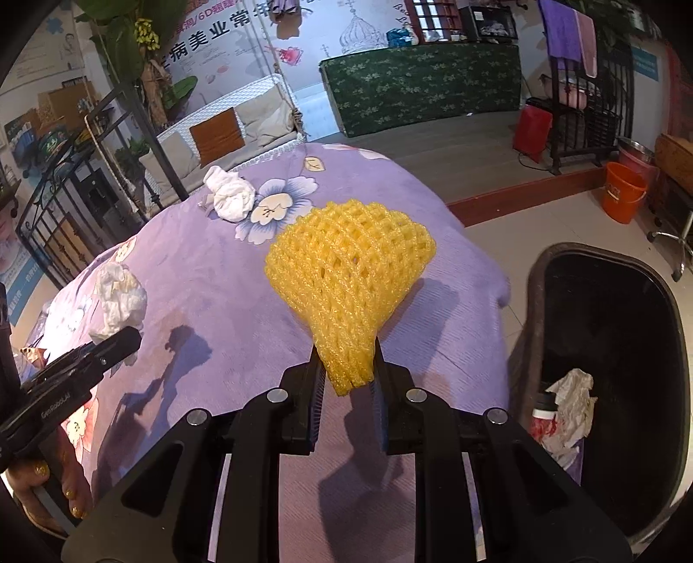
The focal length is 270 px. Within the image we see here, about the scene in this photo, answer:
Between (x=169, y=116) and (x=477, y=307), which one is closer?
(x=477, y=307)

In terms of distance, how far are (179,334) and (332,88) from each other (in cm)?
220.4

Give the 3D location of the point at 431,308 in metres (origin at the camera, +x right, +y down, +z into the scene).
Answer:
(0.053, 0.018, 0.165)

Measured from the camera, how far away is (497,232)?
42.84 inches

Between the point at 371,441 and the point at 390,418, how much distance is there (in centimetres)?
6.9

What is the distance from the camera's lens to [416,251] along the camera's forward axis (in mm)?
138

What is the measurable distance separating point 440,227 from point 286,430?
0.187m

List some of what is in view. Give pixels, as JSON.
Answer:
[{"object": "black bin", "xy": [607, 347]}, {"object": "yellow foam net", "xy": [349, 277]}]

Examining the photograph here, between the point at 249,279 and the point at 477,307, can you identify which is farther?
the point at 249,279

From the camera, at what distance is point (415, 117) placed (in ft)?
6.350

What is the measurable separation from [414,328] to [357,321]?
0.185 feet

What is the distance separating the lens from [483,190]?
1.093 meters

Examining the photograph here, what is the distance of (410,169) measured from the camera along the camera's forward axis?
1.390 metres

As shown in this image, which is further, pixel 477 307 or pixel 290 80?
pixel 290 80

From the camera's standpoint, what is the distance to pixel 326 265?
0.129 m

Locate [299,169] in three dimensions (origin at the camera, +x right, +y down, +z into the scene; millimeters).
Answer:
(-77, -174, 385)

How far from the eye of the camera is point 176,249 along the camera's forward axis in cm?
38.0

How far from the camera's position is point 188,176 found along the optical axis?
5.109 ft
